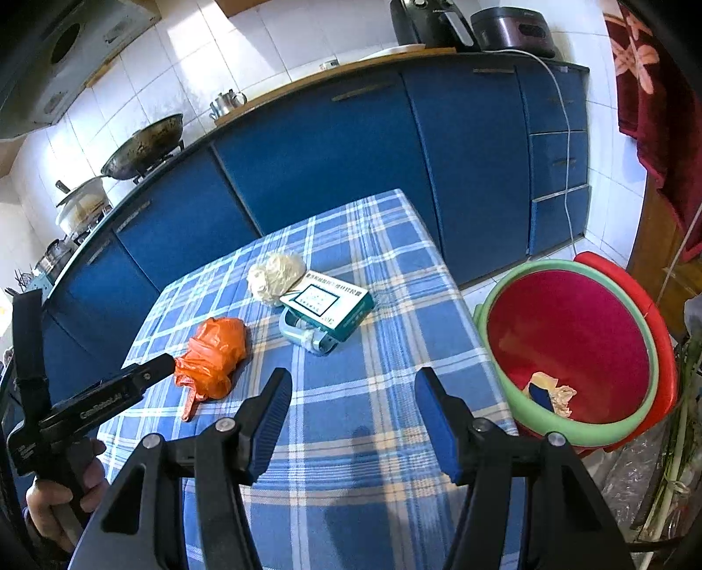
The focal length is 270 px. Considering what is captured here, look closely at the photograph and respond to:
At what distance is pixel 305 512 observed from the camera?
0.14m

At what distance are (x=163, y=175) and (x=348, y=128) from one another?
0.46m

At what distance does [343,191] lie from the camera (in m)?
0.61

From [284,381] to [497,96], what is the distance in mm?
820

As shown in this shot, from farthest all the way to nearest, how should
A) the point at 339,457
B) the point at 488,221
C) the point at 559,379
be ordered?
the point at 488,221, the point at 559,379, the point at 339,457

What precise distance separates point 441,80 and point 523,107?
29.0cm

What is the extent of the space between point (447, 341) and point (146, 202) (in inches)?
28.11

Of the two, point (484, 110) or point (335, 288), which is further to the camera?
point (484, 110)

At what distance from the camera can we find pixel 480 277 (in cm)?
90.3

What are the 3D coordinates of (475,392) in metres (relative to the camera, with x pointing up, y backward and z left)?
(-0.060, -0.162, -0.084)

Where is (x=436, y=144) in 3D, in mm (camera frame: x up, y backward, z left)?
(402, -568, -214)

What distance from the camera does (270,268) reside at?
0.903 ft

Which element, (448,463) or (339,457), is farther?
(339,457)

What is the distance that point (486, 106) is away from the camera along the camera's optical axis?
19.79 inches

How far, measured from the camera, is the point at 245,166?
0.52m

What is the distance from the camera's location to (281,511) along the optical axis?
143mm

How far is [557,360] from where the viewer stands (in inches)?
13.97

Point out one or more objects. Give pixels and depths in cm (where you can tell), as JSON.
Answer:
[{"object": "crumpled orange plastic bag", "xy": [215, 355], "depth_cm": 23.2}, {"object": "red floral cloth", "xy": [649, 88]}, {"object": "white crumpled paper ball", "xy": [276, 273], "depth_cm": 27.3}]
